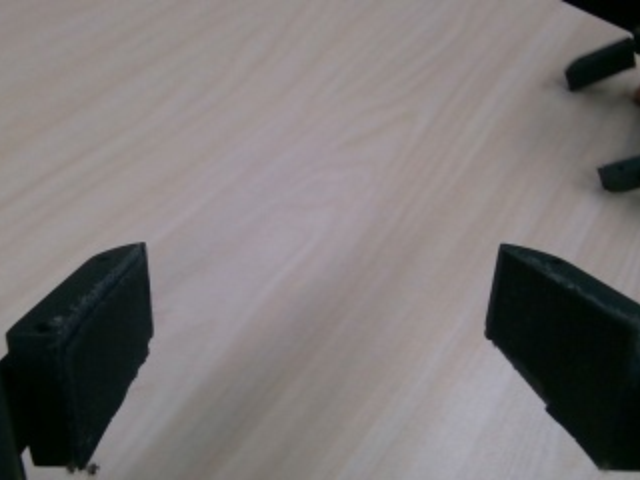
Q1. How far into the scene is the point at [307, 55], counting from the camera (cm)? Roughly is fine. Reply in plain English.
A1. From the viewpoint of this photo, the point at [307, 55] is 32 centimeters away.

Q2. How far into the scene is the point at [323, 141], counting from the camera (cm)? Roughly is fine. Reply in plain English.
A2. From the viewpoint of this photo, the point at [323, 141] is 28 centimeters away.

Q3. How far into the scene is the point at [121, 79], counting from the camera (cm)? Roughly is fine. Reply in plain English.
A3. From the viewpoint of this photo, the point at [121, 79] is 29 centimeters away.

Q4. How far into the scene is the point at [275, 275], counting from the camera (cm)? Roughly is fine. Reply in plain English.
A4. From the viewpoint of this photo, the point at [275, 275] is 23 centimeters away.

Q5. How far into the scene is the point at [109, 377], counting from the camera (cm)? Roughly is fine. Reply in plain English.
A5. From the viewpoint of this photo, the point at [109, 377] is 7 centimeters away.

